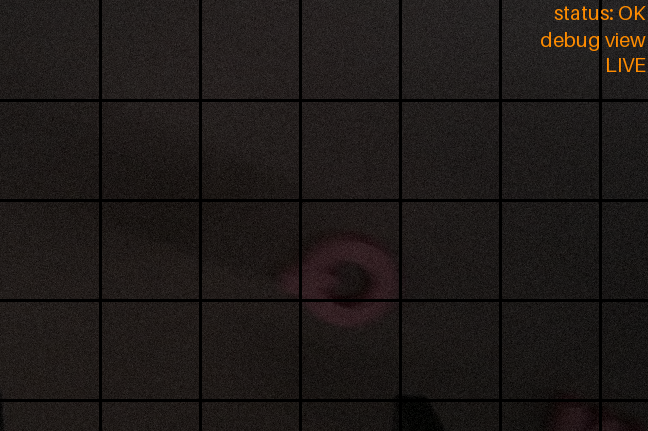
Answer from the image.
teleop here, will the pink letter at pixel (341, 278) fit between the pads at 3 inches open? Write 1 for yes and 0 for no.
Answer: 1
